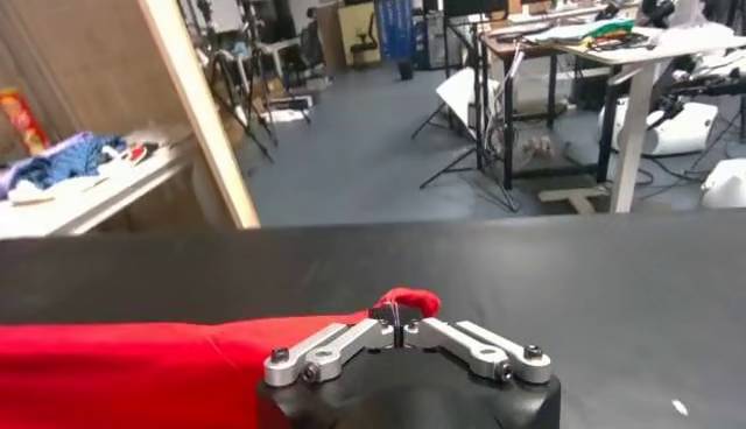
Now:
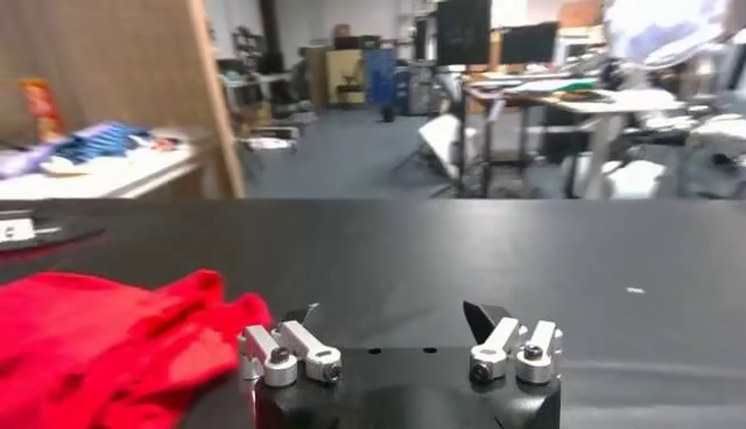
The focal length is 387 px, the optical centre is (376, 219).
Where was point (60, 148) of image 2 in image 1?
[24, 171]
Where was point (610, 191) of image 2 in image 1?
[654, 144]
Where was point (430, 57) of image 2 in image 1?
[440, 8]
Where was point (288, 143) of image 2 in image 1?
[303, 114]
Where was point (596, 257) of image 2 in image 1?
[620, 327]
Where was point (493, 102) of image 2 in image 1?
[513, 54]
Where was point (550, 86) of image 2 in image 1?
[578, 32]
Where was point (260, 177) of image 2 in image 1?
[274, 155]
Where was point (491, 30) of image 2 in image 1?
out of view
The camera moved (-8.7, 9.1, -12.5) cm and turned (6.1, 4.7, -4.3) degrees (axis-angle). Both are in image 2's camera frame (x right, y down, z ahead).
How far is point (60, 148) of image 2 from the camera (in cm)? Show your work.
In image 1: (24, 171)
Lens distortion: small
Corrected for the turn = (24, 171) rotated by (-6.1, -4.7, 4.3) degrees = (-31, 181)
Shift in x = -31 − 60 = -91 px
Pixels from centre = -31 − 376 = -407 px
Depth = (focal length × move right − pixels from centre × move ahead) ÷ shift = (387 × (-8.7) − (-407) × (-12.5)) ÷ (-91) = (-3366.9 − 5087.5) ÷ (-91) = -8454.4 ÷ (-91) = 92.9 cm
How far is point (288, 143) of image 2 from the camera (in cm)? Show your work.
In image 1: (303, 114)
Lens distortion: small
Corrected for the turn = (303, 114) rotated by (-6.1, -4.7, 4.3) degrees = (278, 149)
Shift in x = 278 − 288 = -10 px
Pixels from centre = 278 − 376 = -98 px
Depth = (focal length × move right − pixels from centre × move ahead) ÷ shift = (387 × (-8.7) − (-98) × (-12.5)) ÷ (-10) = (-3366.9 − 1225) ÷ (-10) = -4591.9 ÷ (-10) = 459.2 cm
